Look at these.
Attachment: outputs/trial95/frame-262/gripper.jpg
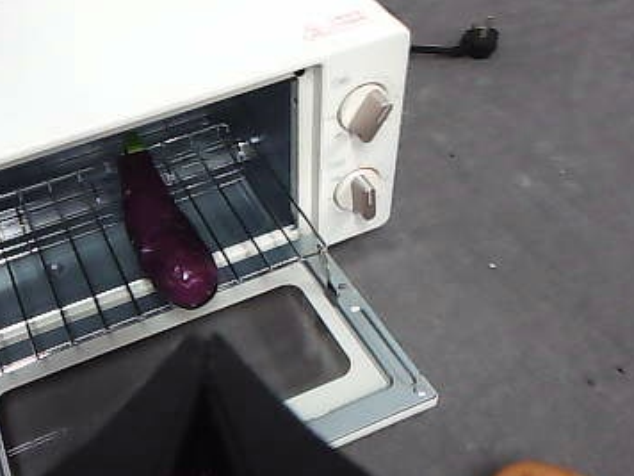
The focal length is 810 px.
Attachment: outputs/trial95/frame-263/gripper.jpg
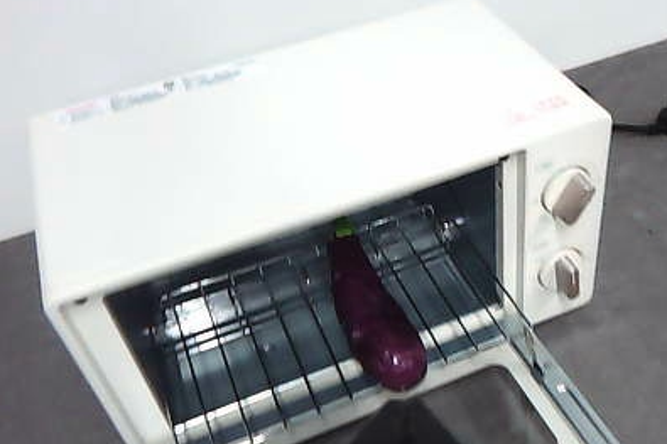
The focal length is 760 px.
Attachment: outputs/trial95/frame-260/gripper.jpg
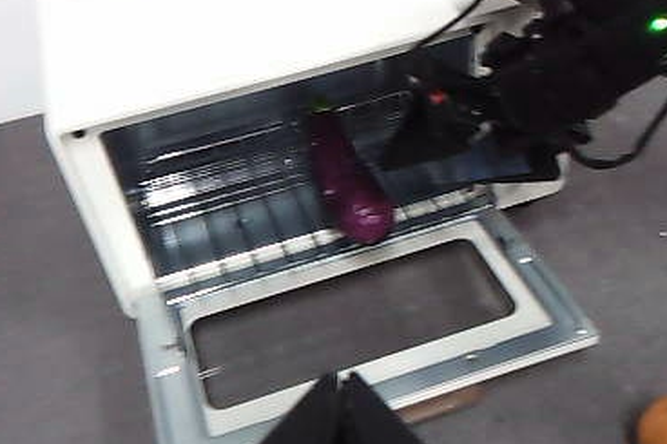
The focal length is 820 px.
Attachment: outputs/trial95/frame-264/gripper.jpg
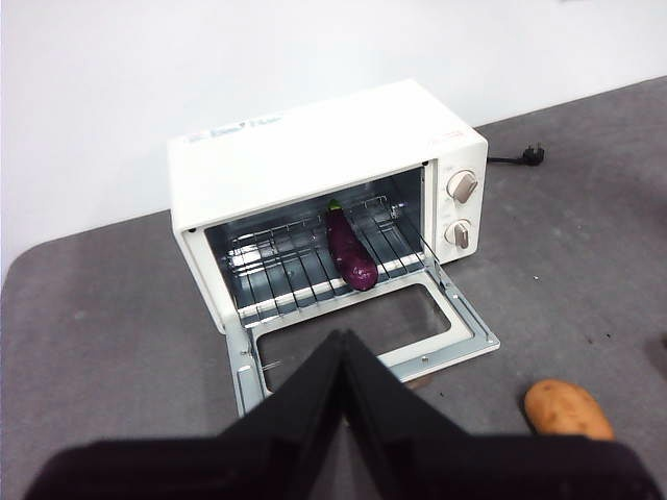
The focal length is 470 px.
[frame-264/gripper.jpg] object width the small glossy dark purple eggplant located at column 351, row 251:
3.9 cm
